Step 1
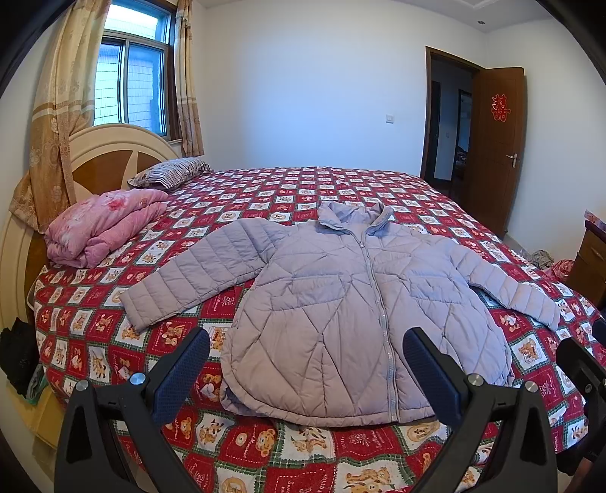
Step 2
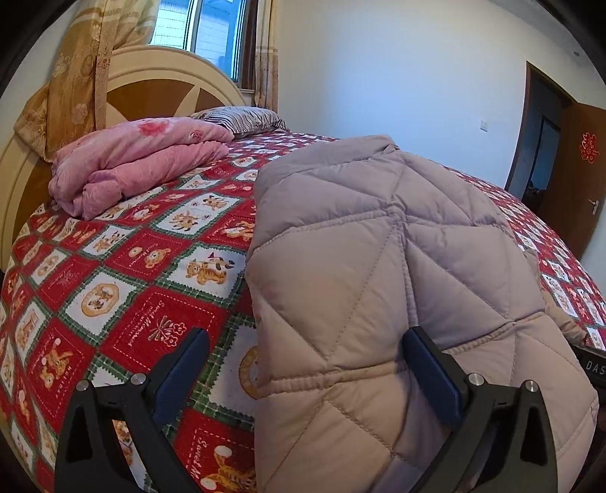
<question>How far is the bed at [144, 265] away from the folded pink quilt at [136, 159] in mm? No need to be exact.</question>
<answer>Approx. 349 millimetres.</answer>
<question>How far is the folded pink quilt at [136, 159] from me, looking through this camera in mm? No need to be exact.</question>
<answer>Approx. 391 millimetres.</answer>
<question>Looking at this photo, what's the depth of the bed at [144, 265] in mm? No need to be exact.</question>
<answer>Approx. 224 millimetres.</answer>
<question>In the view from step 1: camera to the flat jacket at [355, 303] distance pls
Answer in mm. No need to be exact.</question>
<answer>Approx. 383 millimetres.</answer>
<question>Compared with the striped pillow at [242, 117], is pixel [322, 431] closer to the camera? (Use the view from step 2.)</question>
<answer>Yes.</answer>
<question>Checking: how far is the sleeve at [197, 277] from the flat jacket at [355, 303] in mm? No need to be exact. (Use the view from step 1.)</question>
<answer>Approx. 338 millimetres.</answer>
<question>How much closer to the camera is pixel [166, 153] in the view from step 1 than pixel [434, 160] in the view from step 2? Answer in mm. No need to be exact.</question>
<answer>330 millimetres.</answer>
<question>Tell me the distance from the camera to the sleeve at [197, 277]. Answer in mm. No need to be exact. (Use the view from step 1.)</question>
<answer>Approx. 476 millimetres.</answer>
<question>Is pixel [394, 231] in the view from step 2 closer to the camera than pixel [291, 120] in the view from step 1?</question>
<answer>Yes.</answer>
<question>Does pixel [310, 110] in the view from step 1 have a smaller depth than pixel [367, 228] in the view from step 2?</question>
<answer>No.</answer>
